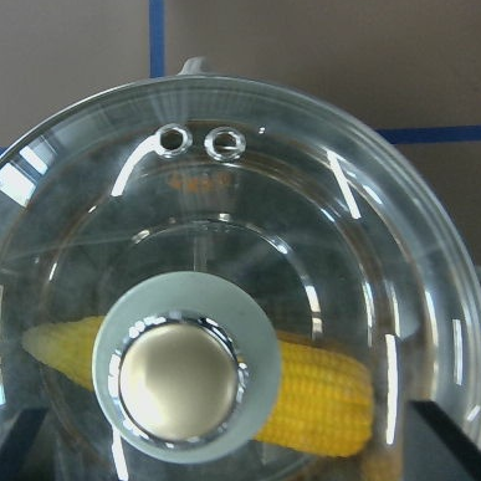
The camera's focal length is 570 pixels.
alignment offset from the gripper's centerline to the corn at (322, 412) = 48 millimeters to the right; 38 millimeters down
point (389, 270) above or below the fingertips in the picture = above
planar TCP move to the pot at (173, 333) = 14 millimeters to the left; 19 millimeters up
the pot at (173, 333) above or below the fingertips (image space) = above
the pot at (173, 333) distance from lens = 172 millimeters
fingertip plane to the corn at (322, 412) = 83 millimeters
